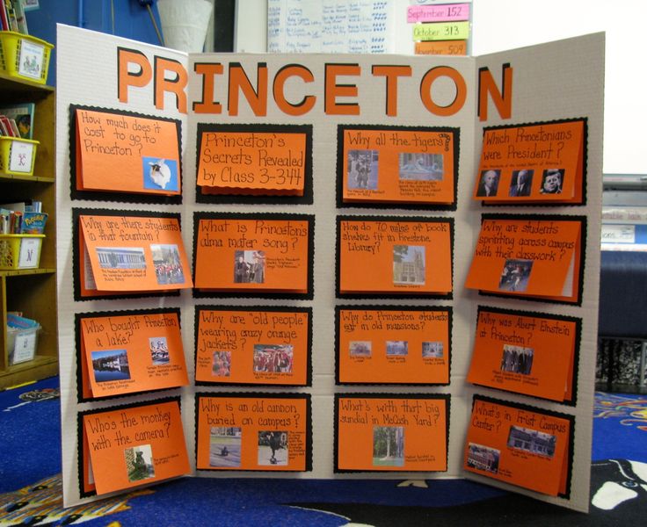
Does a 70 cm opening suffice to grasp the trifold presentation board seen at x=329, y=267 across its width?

No

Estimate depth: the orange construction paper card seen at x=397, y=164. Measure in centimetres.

147.3

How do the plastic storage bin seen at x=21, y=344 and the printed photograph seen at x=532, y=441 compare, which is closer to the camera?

printed photograph

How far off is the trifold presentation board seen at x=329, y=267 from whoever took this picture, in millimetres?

1486

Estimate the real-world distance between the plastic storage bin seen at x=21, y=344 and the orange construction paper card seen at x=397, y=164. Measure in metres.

1.522

